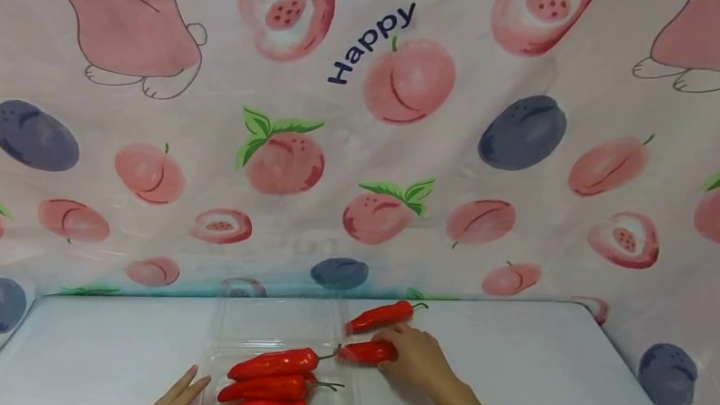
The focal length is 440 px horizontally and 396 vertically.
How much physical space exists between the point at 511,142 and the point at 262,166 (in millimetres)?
314

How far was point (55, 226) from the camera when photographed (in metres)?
0.599

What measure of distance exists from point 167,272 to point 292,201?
0.947 feet

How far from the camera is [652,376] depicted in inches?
26.57

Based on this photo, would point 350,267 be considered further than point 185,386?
Yes

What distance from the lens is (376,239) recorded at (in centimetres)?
69.3

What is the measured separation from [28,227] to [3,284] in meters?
0.143

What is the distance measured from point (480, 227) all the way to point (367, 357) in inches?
10.85

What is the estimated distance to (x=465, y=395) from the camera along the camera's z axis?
53.9cm

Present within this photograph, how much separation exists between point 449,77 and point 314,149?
17.8 cm

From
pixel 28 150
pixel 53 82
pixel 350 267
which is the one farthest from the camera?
pixel 350 267

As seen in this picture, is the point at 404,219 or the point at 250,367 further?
the point at 404,219

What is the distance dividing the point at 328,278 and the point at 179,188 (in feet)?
1.074

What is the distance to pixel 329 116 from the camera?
542mm

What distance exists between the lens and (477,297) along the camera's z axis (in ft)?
2.683

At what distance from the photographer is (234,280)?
75.9cm

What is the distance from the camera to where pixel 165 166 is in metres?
0.543

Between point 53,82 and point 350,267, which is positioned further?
point 350,267

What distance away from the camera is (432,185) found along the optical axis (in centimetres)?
61.4

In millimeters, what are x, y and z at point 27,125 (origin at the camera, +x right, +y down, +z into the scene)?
(-395, -105, 486)

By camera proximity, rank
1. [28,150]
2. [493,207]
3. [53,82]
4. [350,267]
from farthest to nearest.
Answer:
[350,267] > [493,207] > [28,150] > [53,82]

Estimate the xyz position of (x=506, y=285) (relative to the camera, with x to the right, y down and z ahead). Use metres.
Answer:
(0.254, 0.163, 0.797)

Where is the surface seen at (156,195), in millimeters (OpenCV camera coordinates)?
(-277, -14, 572)
